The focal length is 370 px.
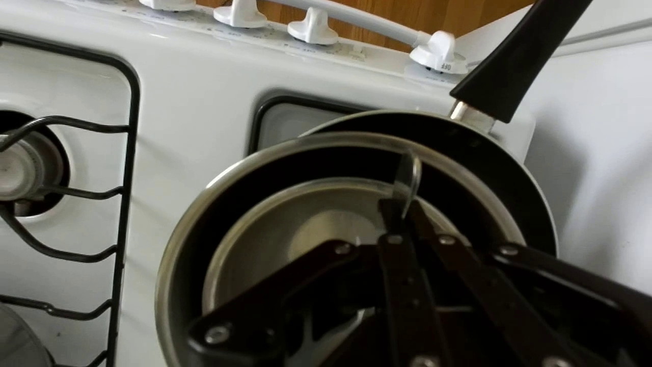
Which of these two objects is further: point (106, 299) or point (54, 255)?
point (106, 299)

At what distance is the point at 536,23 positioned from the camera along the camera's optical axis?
0.747ft

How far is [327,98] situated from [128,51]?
0.170m

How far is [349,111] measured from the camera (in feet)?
1.083

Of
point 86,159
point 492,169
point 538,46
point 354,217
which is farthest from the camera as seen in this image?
point 86,159

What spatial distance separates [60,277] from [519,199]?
0.425 meters

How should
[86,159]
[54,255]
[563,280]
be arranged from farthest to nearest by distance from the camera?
[86,159] > [54,255] > [563,280]

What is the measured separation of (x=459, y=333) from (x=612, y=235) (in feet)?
1.126

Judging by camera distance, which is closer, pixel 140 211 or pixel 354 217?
pixel 354 217

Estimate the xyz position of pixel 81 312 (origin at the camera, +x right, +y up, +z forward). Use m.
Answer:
(-0.223, -0.115, 0.337)

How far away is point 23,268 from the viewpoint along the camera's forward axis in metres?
0.371

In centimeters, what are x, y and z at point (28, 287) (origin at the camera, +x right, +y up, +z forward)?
(-29.9, -10.3, 37.4)

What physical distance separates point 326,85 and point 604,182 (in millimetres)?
285

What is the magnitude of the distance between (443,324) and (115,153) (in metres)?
0.346

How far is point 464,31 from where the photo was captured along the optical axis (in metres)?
1.229

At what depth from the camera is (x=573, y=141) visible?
407mm

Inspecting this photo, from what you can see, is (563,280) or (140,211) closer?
(563,280)

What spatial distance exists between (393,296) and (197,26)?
1.088ft

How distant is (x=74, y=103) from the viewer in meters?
0.336

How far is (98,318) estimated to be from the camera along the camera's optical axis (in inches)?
14.61

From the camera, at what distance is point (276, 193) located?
0.658ft

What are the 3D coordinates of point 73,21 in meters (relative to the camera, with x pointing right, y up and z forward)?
(-0.207, 0.133, 0.304)

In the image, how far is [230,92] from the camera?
0.321m
